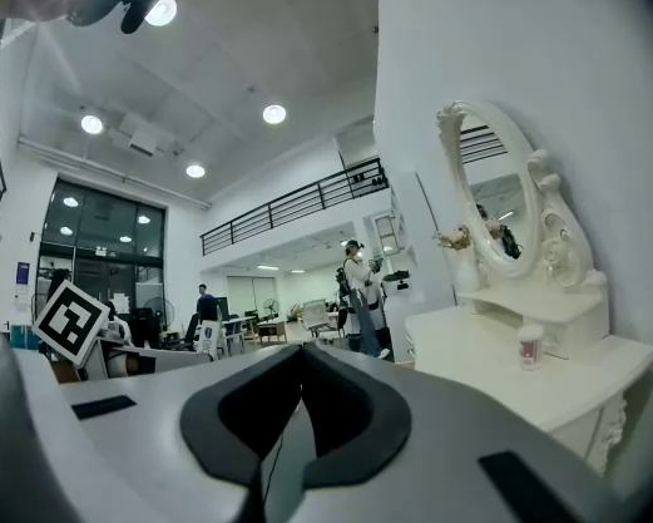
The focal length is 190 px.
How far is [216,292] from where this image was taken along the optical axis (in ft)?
18.119

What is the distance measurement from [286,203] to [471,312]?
443.7 centimetres

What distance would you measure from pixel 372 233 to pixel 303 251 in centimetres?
218.4

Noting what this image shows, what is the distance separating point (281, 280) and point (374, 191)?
3898mm

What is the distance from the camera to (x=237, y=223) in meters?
4.977

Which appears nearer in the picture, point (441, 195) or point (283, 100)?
point (441, 195)

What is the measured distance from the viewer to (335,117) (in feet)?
13.511

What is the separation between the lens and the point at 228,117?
3519mm

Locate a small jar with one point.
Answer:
[530, 344]

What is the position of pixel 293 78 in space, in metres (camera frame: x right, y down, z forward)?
(-0.606, -4.033, 3.096)

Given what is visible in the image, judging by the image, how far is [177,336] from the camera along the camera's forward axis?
3885mm

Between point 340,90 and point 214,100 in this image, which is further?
point 340,90

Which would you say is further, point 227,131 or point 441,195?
point 227,131

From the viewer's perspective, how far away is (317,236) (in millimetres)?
4364

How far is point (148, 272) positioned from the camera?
3.885m

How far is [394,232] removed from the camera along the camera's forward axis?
2.483 meters

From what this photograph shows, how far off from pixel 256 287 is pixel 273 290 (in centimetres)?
61.2

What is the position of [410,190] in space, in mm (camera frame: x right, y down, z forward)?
(764, -628, 1585)
